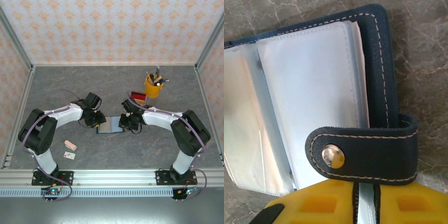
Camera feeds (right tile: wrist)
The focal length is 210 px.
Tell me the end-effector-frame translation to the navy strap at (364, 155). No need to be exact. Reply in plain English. For the jaws to reach the navy strap at (364, 155), they need to travel 0 inches left, 1 inch up and 0 inches back.
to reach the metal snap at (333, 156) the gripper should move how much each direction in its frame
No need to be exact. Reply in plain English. To land the fingertips on the metal snap at (333, 156), translate the gripper 0 inches left, 1 inch up and 0 inches back.
